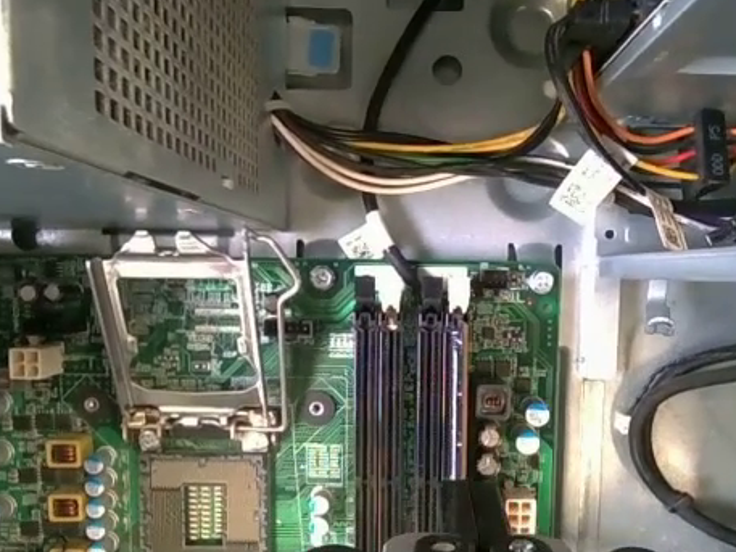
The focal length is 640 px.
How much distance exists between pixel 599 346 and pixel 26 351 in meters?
0.184

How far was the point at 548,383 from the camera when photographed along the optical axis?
0.677ft

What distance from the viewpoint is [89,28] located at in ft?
0.284

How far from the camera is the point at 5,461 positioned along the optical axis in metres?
0.216

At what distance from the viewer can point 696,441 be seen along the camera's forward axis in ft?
0.720

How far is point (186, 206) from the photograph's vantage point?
135mm

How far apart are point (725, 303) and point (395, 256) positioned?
0.118 meters

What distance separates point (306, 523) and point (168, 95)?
0.151 meters

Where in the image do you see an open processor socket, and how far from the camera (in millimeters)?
[197,403], 207 millimeters

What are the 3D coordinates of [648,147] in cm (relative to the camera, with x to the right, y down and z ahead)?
(8.1, -3.7, 18.0)

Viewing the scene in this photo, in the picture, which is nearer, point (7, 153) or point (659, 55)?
point (7, 153)

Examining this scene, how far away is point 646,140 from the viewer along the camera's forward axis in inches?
7.02

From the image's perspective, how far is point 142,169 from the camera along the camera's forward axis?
0.339ft

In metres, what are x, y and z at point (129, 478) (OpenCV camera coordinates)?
(-0.079, 0.068, 0.215)

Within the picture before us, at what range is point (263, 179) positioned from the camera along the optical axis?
0.616ft

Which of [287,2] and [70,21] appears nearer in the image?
[70,21]

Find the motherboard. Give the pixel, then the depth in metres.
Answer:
(311, 465), 0.212 metres

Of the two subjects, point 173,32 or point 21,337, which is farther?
point 21,337
